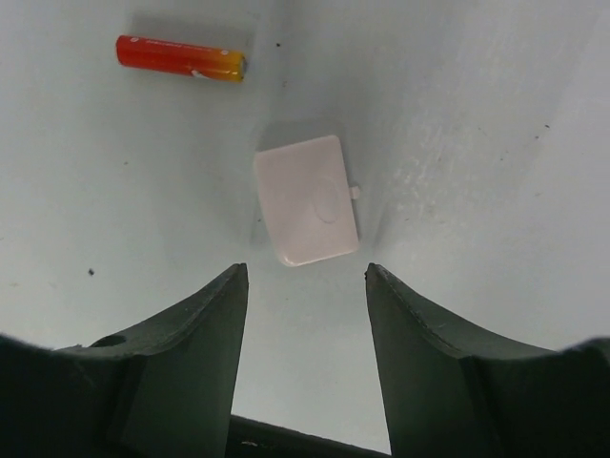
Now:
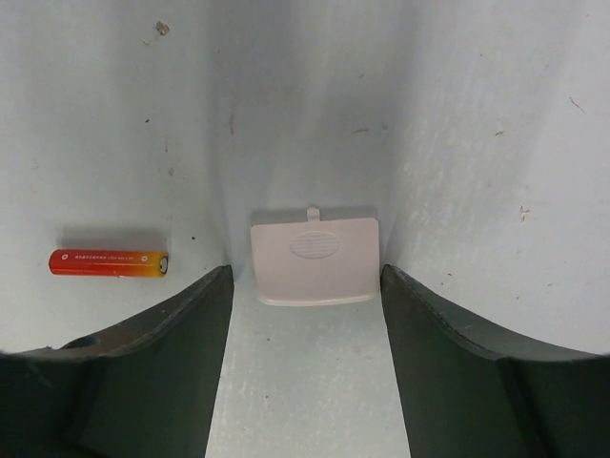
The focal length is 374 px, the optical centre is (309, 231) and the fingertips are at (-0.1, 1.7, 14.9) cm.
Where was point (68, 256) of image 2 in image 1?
[138, 39]
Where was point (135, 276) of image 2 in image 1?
[211, 76]
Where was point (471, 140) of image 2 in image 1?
out of view
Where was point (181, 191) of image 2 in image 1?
out of view
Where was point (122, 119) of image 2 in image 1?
out of view
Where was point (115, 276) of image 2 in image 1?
[189, 74]
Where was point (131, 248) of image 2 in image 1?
[209, 42]
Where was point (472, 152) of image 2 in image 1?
out of view
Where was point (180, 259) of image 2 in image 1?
[260, 67]
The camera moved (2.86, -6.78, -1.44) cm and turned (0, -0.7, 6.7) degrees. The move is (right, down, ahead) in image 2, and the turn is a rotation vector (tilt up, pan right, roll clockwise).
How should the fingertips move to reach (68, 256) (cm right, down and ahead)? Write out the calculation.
In image 1: (138, 39)
Lens distortion: small
With the camera's turn undone = (138, 39) rotated by (0, 0.7, -6.7) degrees = (122, 61)
Parallax in y = 61 - 256 = -195 px
Pixels from centre = 61 - 231 = -170 px
Depth = (focal length × move down - pixels from centre × move ahead) / parallax = (374 × (-6.78) - (-170) × (-1.44)) / (-195) = (-2535.72 - 244.8) / (-195) = -2780.52 / (-195) = 14.3 cm
Right of the camera = (x - centre x) × depth / focal length = (68 - 309) × 14.3 / 374 = -9.2 cm
Down from the camera = (y - centre y) × depth / focal length = (256 - 231) × 14.3 / 374 = 1.0 cm
From the fingertips = (right, down, depth) - fingertips = (-9.2, 1.0, 14.3) - (-0.1, 1.7, 14.9) = (-9.1, -0.7, -0.6) cm
If I closed now, would that point be between the fingertips? no
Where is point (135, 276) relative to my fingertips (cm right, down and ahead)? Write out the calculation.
In image 1: (211, 76)
Lens distortion: small
With the camera's turn undone = (211, 76) rotated by (0, 0.7, -6.7) degrees = (199, 89)
Parallax in y = 89 - 276 = -187 px
Pixels from centre = 89 - 231 = -142 px
Depth = (focal length × move down - pixels from centre × move ahead) / parallax = (374 × (-6.78) - (-142) × (-1.44)) / (-187) = (-2535.72 - 204.48) / (-187) = -2740.2 / (-187) = 14.7 cm
Right of the camera = (x - centre x) × depth / focal length = (135 - 309) × 14.7 / 374 = -6.8 cm
Down from the camera = (y - centre y) × depth / focal length = (276 - 231) × 14.7 / 374 = 1.8 cm
From the fingertips = (right, down, depth) - fingertips = (-6.8, 1.8, 14.7) - (-0.1, 1.7, 14.9) = (-6.7, 0.1, -0.2) cm
If I closed now, would that point be between the fingertips? no
